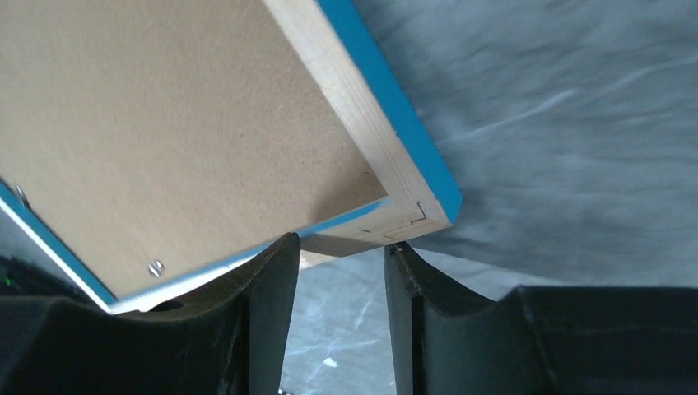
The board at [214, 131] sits 7.5 centimetres from the gripper's fingertips.
